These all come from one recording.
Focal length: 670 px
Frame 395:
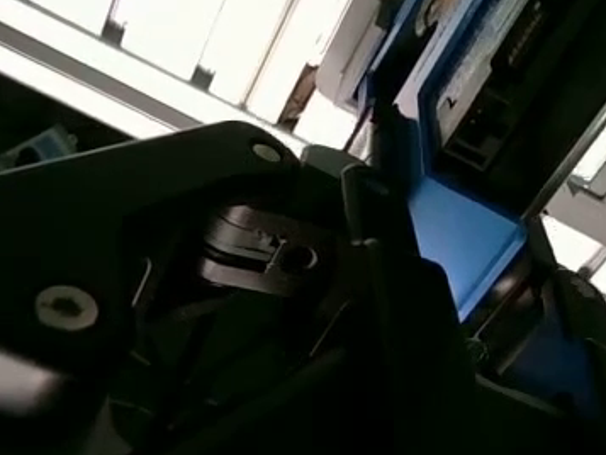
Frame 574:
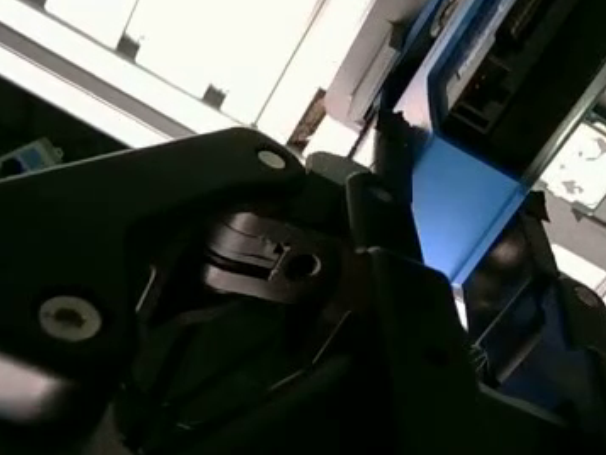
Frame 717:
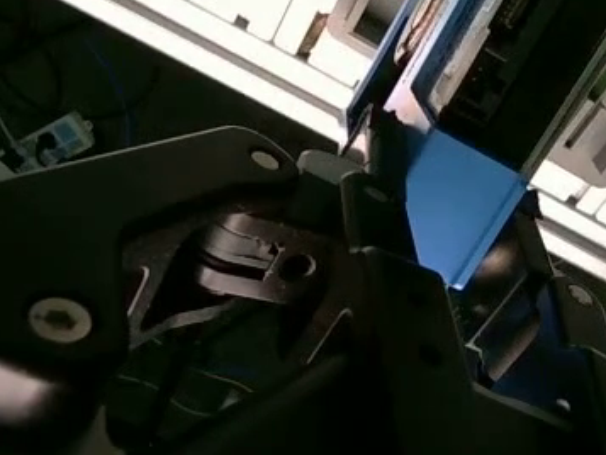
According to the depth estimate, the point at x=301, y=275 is 111 mm from the camera.
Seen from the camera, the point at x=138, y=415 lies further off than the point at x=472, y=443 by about 1609 mm.
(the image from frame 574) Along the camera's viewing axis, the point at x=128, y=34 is 290 mm out.
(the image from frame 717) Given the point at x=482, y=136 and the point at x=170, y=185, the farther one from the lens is the point at x=482, y=136.
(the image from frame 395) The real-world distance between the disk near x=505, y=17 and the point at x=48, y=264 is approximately 94 mm.
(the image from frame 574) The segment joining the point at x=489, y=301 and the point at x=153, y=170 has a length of 71 mm.
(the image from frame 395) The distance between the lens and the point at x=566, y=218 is 290 mm.
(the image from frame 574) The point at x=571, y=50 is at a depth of 120 mm.
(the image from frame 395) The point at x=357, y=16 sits 264 mm from the camera.
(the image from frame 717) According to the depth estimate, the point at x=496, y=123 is 126 mm from the camera.
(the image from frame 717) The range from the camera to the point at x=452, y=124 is 128 mm.
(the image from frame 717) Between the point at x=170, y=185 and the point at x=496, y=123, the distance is 65 mm.
